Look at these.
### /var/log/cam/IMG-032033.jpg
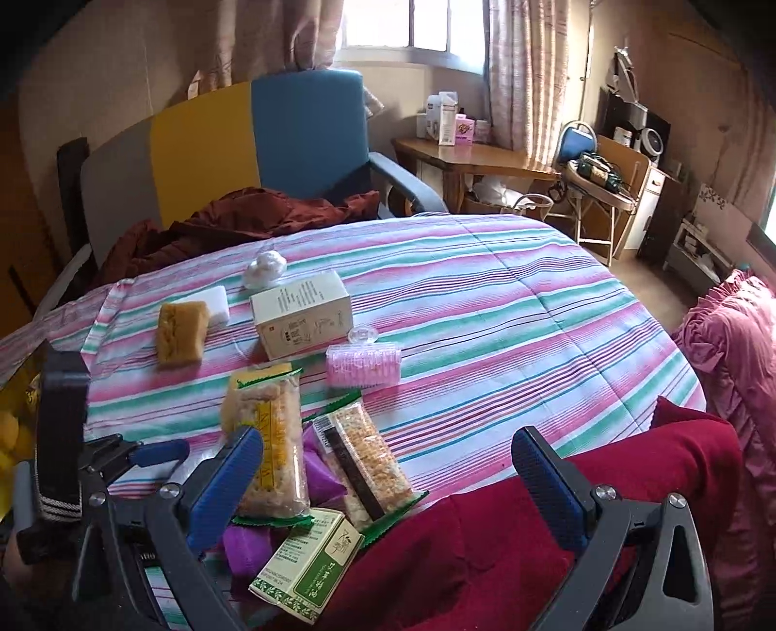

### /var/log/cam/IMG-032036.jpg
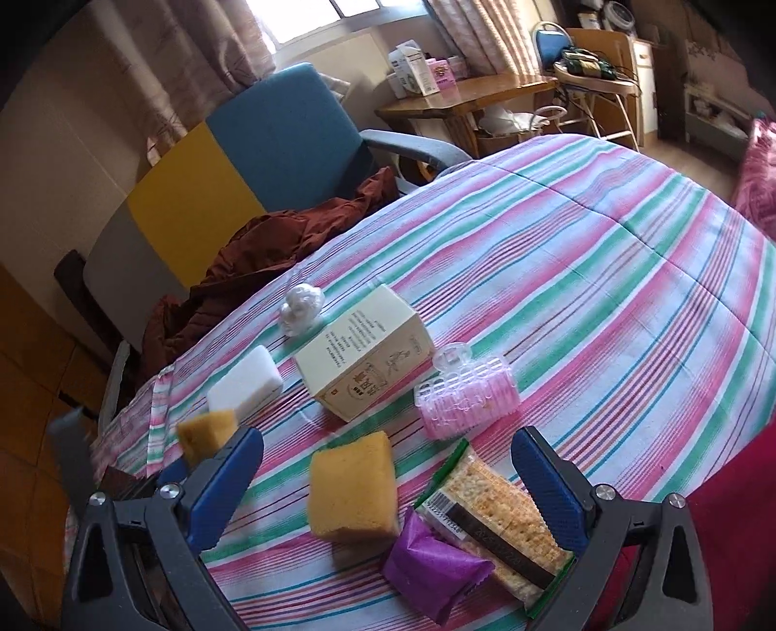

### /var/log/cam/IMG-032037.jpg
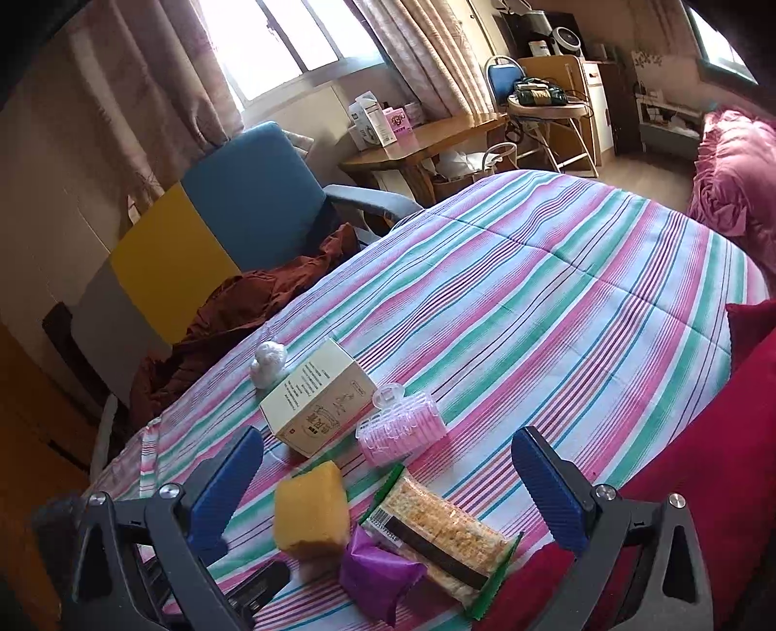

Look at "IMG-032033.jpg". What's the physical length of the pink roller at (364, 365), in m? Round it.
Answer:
0.06 meters
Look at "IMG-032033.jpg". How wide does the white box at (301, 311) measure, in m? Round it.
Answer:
0.10 meters
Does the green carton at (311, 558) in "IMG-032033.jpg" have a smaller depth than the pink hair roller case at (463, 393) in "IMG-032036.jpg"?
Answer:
yes
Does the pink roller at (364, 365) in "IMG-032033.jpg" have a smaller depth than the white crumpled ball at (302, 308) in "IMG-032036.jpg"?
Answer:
yes
